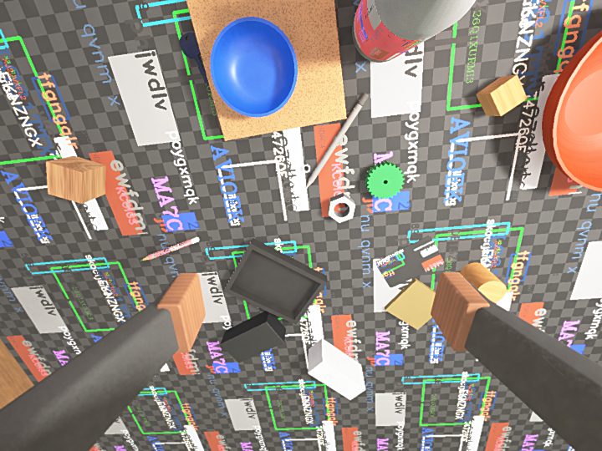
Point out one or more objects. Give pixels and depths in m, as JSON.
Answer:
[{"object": "card", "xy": [410, 261], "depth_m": 0.403}, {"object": "nut", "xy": [344, 214], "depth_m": 0.369}, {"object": "key", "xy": [192, 51], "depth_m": 0.305}, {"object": "bowl", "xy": [253, 67], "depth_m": 0.290}, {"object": "gear", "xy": [384, 179], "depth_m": 0.340}, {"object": "box", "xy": [309, 48], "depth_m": 0.285}]

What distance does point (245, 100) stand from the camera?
29.8cm

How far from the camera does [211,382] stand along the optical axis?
52.6 centimetres

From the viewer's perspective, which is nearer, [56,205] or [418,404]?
[56,205]

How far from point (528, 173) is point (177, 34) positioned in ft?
1.466

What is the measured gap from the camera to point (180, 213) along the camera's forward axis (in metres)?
0.387

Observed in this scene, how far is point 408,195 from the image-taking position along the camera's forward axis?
0.364 m

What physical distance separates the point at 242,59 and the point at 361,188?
20.3 centimetres

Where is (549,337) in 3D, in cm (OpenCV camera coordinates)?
(8.0, 3.6, 8.9)

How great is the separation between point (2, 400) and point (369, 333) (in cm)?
242.4

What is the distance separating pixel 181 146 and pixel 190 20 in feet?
0.446

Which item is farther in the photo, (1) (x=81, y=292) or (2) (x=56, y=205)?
(1) (x=81, y=292)

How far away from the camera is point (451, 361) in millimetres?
480

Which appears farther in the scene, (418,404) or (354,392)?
(418,404)

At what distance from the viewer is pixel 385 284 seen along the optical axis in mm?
421

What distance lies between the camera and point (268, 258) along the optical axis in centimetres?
40.8

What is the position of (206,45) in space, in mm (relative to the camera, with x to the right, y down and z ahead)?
(-98, -188, 288)

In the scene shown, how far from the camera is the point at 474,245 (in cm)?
39.0
